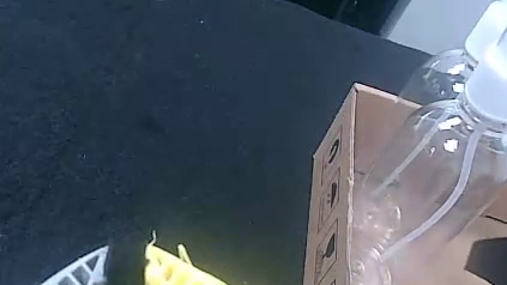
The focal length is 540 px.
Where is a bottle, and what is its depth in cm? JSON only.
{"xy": [440, 170], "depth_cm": 20.3}
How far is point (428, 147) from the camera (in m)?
0.205
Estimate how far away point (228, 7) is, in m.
0.397
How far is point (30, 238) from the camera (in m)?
0.233
